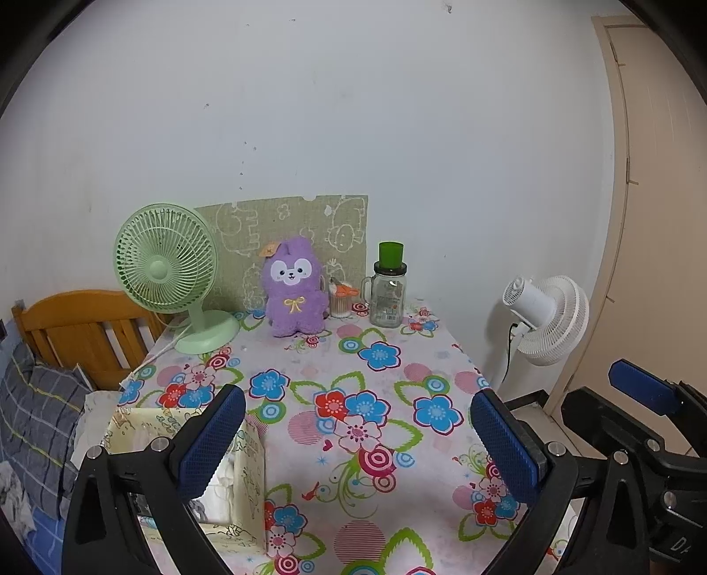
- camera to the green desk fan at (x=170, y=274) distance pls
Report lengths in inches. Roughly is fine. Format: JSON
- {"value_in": 15}
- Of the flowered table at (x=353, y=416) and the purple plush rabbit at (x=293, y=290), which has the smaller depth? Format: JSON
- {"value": "flowered table"}
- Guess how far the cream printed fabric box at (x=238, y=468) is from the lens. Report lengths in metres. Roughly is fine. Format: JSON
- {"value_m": 0.21}
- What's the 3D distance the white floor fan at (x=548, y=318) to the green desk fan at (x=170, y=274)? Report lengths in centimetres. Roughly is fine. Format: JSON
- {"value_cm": 92}
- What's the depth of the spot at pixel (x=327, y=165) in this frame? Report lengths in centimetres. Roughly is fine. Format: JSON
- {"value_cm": 56}
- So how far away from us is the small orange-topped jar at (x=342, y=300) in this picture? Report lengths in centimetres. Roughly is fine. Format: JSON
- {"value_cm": 64}
